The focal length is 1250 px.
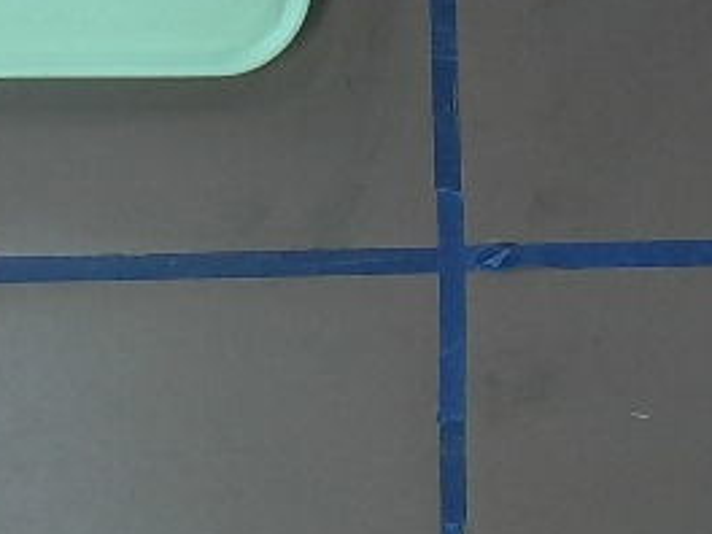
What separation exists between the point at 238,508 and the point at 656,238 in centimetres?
19.3

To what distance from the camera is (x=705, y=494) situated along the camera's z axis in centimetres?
48.6

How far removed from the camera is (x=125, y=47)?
1.559ft

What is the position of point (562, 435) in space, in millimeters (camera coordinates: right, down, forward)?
(80, 66, 486)

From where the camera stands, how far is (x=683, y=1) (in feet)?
1.549

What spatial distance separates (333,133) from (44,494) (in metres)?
0.180

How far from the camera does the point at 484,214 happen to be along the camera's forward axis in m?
0.480

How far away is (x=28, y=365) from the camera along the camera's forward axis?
487mm

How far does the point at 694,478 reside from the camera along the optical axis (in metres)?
0.486

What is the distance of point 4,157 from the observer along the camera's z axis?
481 millimetres

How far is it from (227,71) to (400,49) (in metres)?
0.066

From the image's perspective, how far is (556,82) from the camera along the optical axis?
0.476 meters

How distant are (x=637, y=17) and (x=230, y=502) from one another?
24.4cm

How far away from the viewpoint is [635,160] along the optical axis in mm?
477

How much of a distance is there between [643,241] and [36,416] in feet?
0.801

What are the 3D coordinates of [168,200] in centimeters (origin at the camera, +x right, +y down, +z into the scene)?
(-7.1, -2.5, 48.1)

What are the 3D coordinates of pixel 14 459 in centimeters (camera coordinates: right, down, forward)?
(-13.2, 7.5, 49.0)
